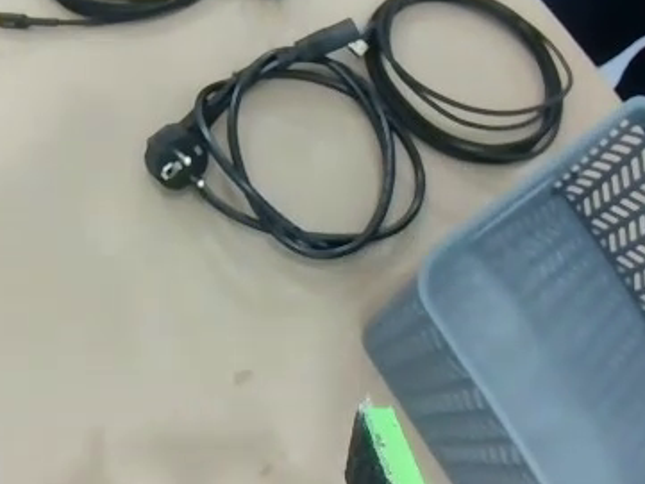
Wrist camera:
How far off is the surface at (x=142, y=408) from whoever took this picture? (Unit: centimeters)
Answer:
36.7 cm
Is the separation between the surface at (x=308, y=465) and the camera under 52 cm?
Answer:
yes
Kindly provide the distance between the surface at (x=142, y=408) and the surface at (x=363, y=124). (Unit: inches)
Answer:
9.8 in
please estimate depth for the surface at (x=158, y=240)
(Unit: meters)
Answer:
0.401 m
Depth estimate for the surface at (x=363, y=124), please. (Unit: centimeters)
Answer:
46.3 cm
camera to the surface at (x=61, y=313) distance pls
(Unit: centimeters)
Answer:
37.3 cm
